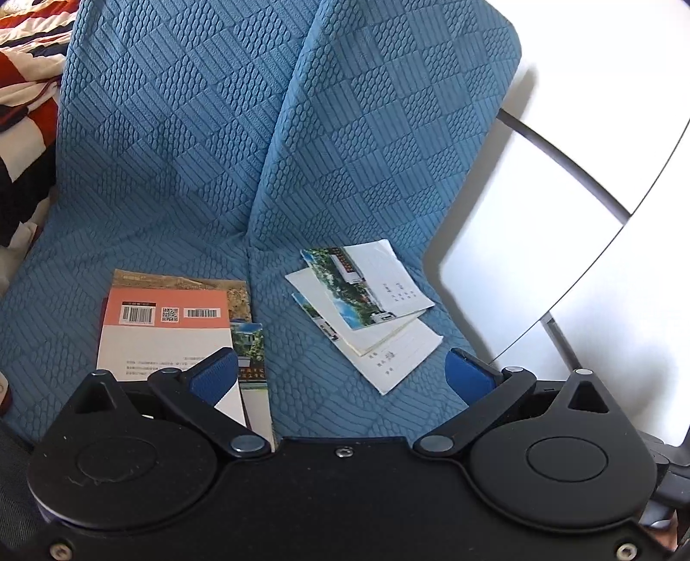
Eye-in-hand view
How far does the spot at (459, 167) lie from the point of view of this shot?
=> 21.6 inches
Is the spot at (209, 162) in excess of 40 inches from the lens?
=> no
What's the distance from my viewpoint to the spot at (82, 243)?
=> 14.2 inches
how far away is the spot at (142, 367) from the camera in this shot
=> 10.3 inches
What's the z-distance of the spot at (580, 102) from the camera?
=> 16.4 inches
Find the depth of the spot at (188, 61).
=> 13.3 inches
